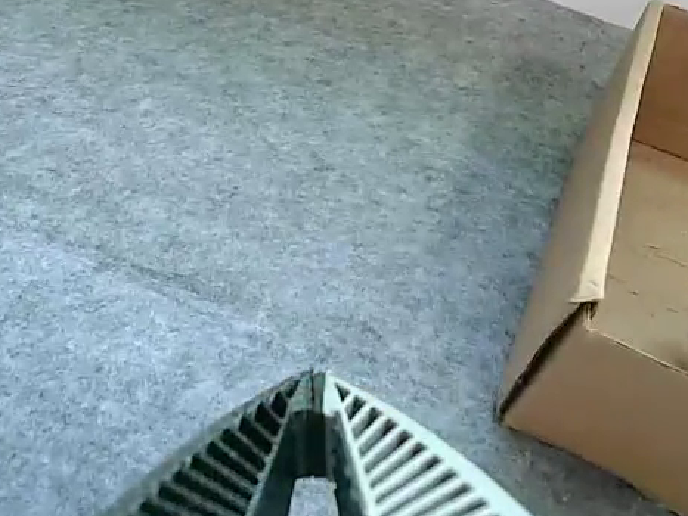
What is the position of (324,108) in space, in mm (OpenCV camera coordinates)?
(-8, -63, 282)

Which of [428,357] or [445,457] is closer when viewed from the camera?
[445,457]

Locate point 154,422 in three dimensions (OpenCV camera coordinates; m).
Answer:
(-0.053, 0.046, 0.185)

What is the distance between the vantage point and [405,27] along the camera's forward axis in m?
0.333

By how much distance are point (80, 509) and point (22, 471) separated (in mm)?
19

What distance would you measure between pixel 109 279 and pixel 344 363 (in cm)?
7.9

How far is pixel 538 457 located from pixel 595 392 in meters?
0.039

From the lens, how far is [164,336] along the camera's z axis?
0.201 metres

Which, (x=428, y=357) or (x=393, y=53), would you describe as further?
(x=393, y=53)

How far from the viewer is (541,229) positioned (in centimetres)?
26.9

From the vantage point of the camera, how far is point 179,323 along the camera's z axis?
205 millimetres

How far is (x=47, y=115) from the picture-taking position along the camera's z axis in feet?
0.816

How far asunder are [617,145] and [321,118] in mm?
122

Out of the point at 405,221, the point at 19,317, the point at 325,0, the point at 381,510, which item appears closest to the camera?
the point at 381,510

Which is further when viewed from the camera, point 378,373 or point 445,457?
point 378,373

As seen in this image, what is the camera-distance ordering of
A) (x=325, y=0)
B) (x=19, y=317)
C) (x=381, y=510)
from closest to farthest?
(x=381, y=510) → (x=19, y=317) → (x=325, y=0)

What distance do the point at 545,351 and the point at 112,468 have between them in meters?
0.119

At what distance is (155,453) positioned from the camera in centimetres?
18.0

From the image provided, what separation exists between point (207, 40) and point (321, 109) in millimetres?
59

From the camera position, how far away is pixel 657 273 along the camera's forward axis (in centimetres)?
25.6

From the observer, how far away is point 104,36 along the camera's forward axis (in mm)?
279

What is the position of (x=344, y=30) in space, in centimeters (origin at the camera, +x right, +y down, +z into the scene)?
(0.0, -10.7, 31.8)

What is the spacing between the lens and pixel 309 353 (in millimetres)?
206
